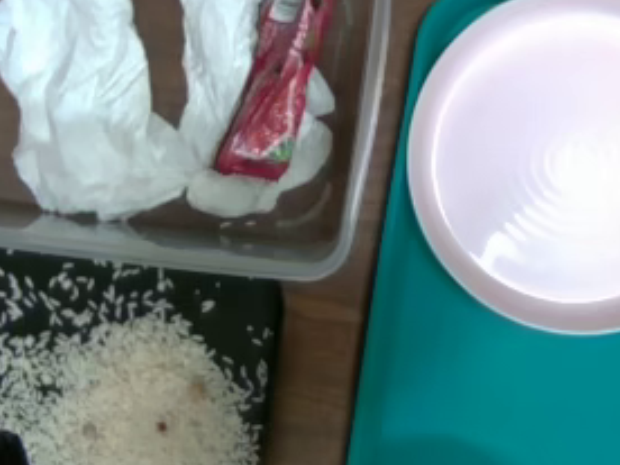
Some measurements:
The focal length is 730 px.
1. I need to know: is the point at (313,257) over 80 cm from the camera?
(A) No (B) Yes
A
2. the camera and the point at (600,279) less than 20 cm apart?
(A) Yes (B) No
B
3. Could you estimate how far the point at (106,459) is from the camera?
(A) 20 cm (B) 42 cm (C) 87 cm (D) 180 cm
B
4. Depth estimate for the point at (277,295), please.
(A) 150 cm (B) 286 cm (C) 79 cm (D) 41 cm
D
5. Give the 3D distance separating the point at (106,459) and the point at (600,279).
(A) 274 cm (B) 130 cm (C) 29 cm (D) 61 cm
C
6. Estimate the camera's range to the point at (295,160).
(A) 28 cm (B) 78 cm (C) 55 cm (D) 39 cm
D
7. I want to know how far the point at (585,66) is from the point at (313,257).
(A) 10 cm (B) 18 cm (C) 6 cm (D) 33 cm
B
